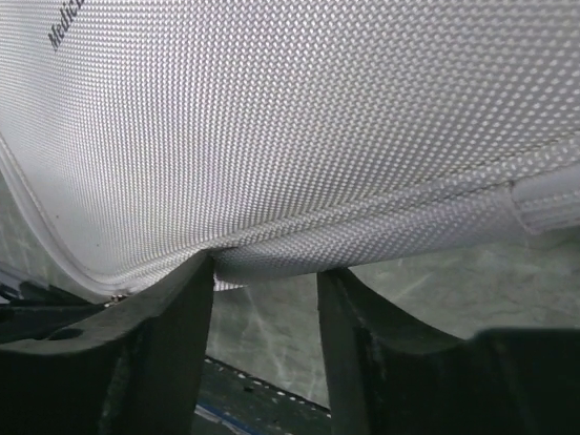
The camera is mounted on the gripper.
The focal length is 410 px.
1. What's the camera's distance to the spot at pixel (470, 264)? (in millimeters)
About 179 mm
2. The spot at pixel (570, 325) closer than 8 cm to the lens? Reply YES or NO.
NO
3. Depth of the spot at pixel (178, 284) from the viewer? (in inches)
About 4.1 in
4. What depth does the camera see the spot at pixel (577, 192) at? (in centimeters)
About 8.2 cm
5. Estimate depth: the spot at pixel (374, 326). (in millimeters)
About 79 mm
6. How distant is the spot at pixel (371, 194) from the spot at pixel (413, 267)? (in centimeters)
About 10.3 cm
